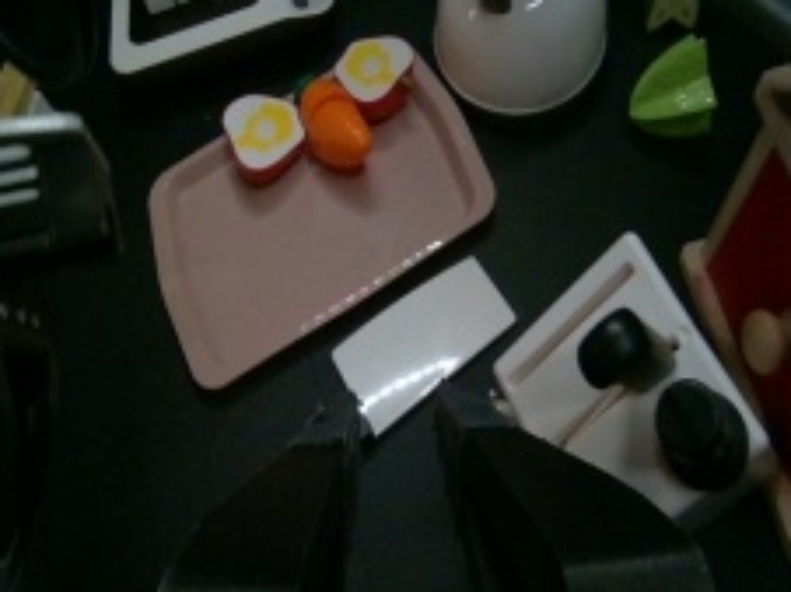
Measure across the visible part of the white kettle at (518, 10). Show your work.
True size ≈ 11.4 cm
Endpoints: (439, 10), (607, 10)
Size in pixels = 607 - 439 = 168 px
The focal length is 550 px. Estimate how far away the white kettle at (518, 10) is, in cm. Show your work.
Distance from the camera = focal length * true size / size in pixels = 550 * 11.4 / 168 = 37.3 cm
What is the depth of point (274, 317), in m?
0.35
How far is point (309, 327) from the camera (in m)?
0.35
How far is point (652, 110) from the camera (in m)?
0.36
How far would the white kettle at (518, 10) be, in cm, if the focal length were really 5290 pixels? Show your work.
Distance from the camera = focal length * true size / size in pixels = 5290 * 11.4 / 168 = 359.0 cm
